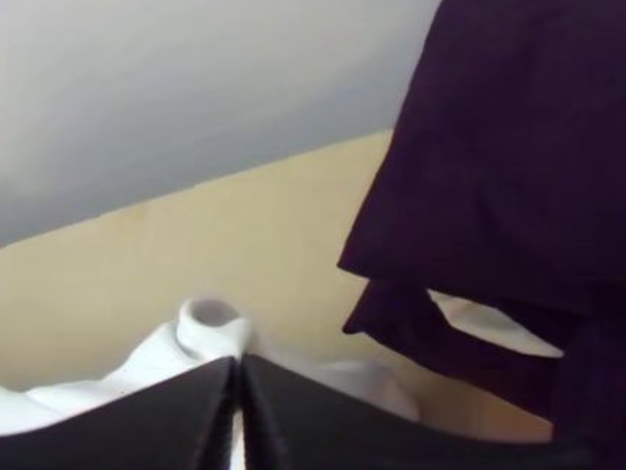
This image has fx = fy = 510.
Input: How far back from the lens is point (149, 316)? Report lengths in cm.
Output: Maybe 39.1 cm.
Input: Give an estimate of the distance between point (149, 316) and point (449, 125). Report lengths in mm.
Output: About 300 mm apart.
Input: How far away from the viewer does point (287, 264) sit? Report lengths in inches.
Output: 13.8 in.
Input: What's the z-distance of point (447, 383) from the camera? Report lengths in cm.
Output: Looks like 26.5 cm.
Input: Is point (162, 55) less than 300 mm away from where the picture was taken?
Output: no
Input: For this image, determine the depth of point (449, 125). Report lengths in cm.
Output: That's 17.7 cm.
